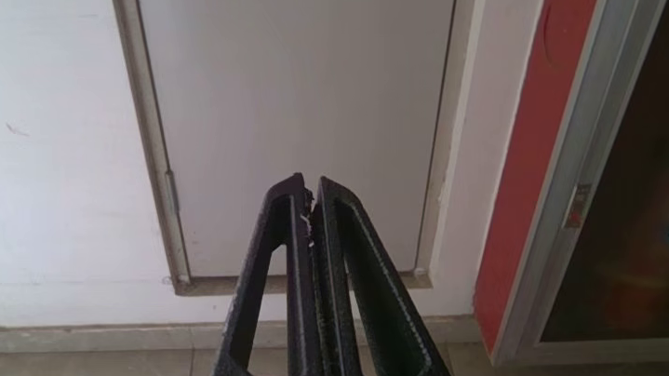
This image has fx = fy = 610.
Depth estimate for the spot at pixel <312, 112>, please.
Approx. 110.9 cm.
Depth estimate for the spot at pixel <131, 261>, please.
Approx. 125.9 cm.
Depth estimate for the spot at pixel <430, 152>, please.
Approx. 118.5 cm.
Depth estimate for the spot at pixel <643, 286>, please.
Approx. 114.4 cm.
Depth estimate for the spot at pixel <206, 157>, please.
Approx. 114.8 cm.
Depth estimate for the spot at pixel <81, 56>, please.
Approx. 96.9 cm.
